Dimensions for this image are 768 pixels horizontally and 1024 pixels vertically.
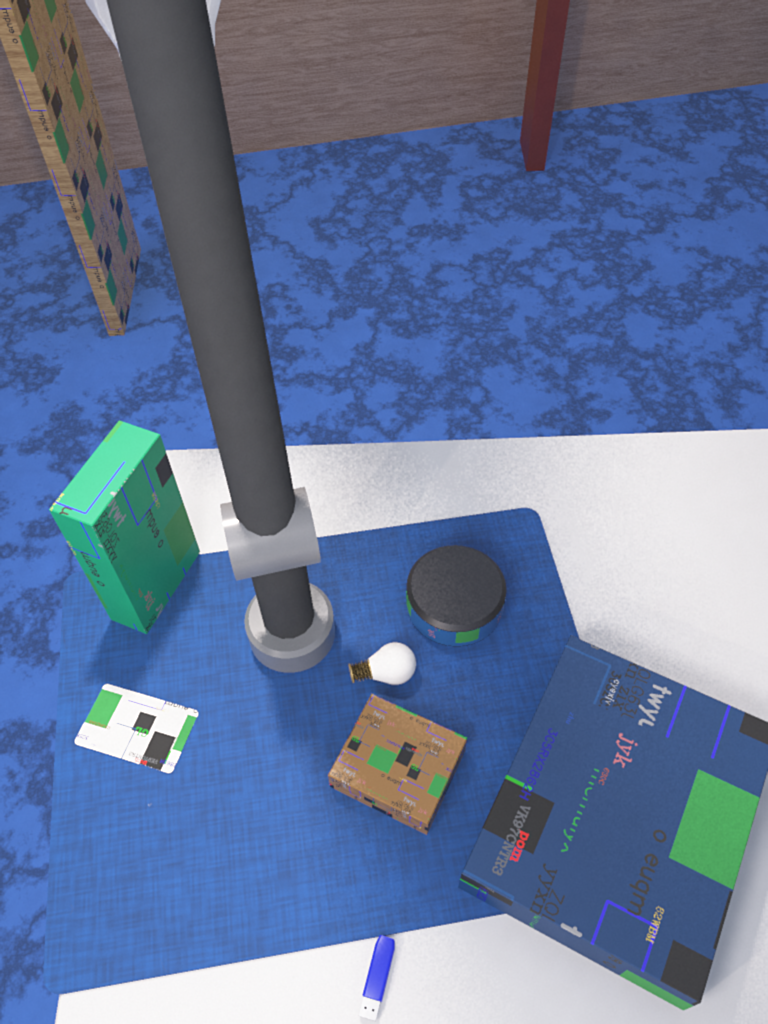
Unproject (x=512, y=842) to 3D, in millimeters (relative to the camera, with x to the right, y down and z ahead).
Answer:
(90, 231, 620)

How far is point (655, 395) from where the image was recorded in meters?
2.186

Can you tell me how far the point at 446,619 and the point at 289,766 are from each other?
6.76 inches

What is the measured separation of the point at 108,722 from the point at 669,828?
439mm

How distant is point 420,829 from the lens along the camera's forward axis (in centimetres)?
66.2

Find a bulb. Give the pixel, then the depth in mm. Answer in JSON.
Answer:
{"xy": [386, 665], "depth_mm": 714}

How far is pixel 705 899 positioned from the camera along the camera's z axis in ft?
1.958

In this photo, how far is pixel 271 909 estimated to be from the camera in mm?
638

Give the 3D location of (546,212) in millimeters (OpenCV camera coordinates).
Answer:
(478, -881, 2607)

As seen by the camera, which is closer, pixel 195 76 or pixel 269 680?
pixel 195 76

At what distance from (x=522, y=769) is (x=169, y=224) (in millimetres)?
442

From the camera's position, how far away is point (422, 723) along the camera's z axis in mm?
687

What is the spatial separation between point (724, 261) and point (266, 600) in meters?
2.209

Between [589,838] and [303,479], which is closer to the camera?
[589,838]

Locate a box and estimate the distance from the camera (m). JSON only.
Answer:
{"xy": [128, 525], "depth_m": 0.678}

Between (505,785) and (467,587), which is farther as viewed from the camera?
(467,587)

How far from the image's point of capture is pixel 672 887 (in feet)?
1.973

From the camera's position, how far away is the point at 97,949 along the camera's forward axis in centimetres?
62.5

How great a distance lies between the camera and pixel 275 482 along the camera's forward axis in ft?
1.900
